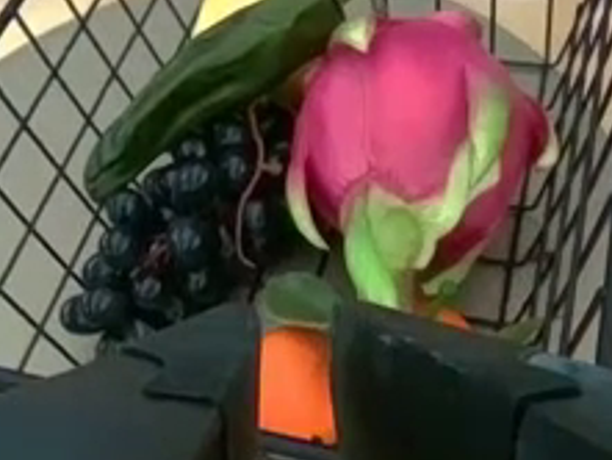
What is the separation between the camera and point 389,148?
0.309 m

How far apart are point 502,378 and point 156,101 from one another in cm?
30.9

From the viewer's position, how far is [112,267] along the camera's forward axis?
13.70 inches

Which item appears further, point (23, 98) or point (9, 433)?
point (23, 98)

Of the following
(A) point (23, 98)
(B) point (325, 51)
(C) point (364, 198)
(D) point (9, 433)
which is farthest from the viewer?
(A) point (23, 98)

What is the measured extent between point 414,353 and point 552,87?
0.398 meters

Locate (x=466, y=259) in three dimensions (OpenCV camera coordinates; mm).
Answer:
(54, 10, 317)

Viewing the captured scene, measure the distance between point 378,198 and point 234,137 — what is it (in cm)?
8.3

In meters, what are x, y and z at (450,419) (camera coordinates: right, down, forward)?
(0.012, 0.016, 0.076)

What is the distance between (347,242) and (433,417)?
0.734 ft

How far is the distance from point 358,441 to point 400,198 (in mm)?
209

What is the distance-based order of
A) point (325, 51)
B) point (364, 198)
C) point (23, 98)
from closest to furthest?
1. point (364, 198)
2. point (325, 51)
3. point (23, 98)

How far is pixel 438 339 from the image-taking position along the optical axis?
8.5cm

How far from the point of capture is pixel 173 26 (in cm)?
53.5

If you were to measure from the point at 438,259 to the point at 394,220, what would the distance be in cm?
2.4

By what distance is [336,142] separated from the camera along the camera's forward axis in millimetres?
317

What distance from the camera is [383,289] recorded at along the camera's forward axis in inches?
11.68

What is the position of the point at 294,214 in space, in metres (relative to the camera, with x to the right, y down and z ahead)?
(-0.005, -0.006, 0.325)

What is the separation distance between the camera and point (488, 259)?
15.22 inches

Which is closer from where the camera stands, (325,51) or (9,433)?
(9,433)

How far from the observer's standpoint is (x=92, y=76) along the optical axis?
0.519 m

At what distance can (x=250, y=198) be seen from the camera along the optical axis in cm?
34.9
